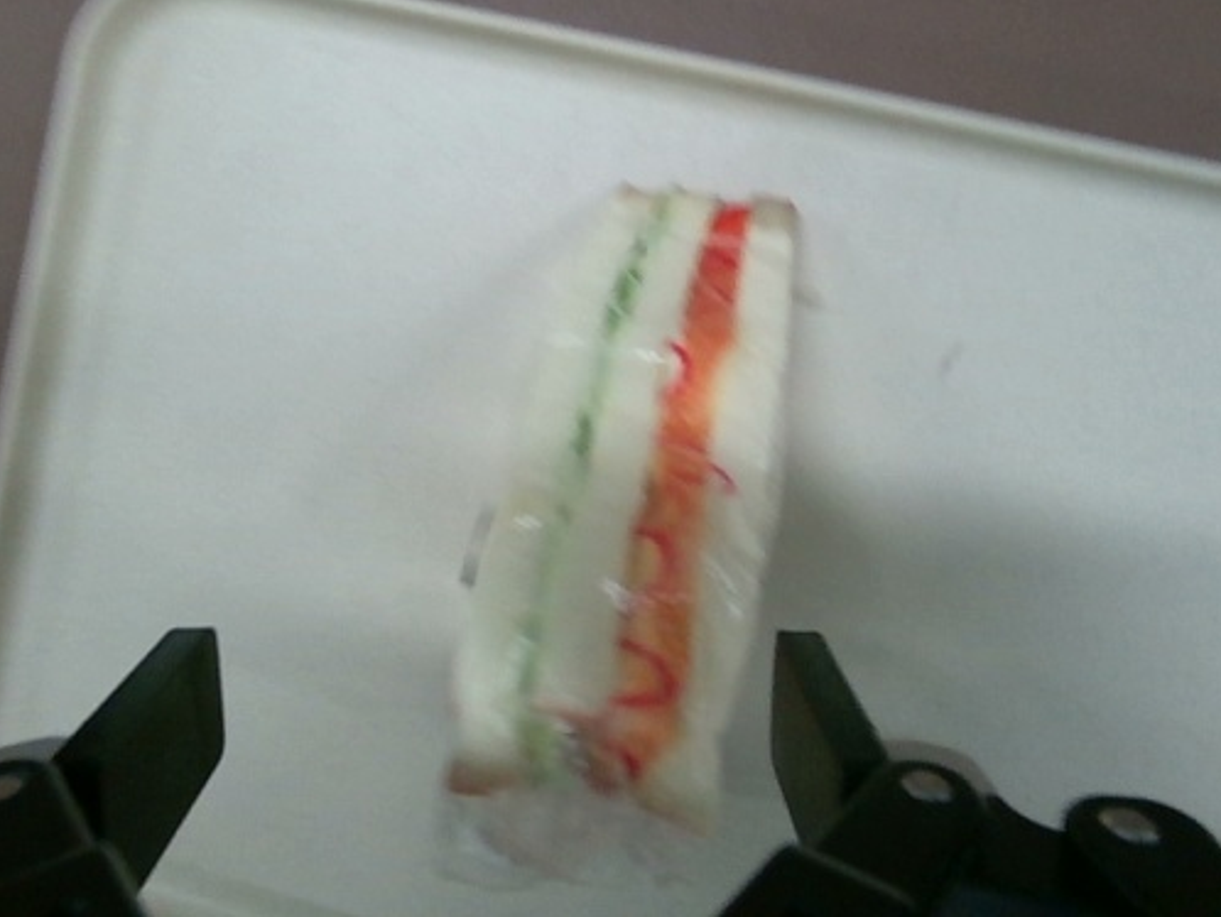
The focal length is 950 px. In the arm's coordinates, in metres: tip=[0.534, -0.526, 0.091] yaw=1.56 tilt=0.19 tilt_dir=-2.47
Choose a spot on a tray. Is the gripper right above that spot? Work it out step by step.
Tray: at (278, 356)
Spot straight below the gripper: (529, 602)
Gap right in the picture: about -0.080 m
Gap up in the picture: about 0.046 m
Picture right, in the arm's axes = (cos(yaw), sin(yaw)) = (cos(1.56), sin(1.56)) = (0.011, 1.000)
Picture up, in the arm's axes = (-sin(yaw), cos(yaw)) = (-1.000, 0.011)
Move = gap right * picture right + gap up * picture up = -0.080 * (0.011, 1.000) + 0.046 * (-1.000, 0.011) = (-0.047, -0.079) m
Target = tip + move = (0.534, -0.526) + (-0.047, -0.079) = (0.487, -0.605) m
Length of the move = sqrt((-0.047)^2 + (-0.079)^2) = 0.092 m
Lined up (within 0.02 m)? 0.092 >= 0.02, so no
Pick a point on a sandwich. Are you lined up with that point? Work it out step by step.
Sandwich: at (641, 535)
Spot straight below the gripper: (529, 602)
Gap right in the picture: about 0.022 m
Gap up in the picture: about 0.013 m
Picture right, in the arm's axes = (cos(yaw), sin(yaw)) = (cos(1.56), sin(1.56)) = (0.011, 1.000)
Picture up, in the arm's axes = (-sin(yaw), cos(yaw)) = (-1.000, 0.011)
Move = gap right * picture right + gap up * picture up = 0.022 * (0.011, 1.000) + 0.013 * (-1.000, 0.011) = (-0.013, 0.022) m
Target = tip + move = (0.534, -0.526) + (-0.013, 0.022) = (0.521, -0.504) m
Length of the move = sqrt((-0.013)^2 + 0.022^2) = 0.026 m
Lined up (within 0.02 m)? 0.026 >= 0.02, so no
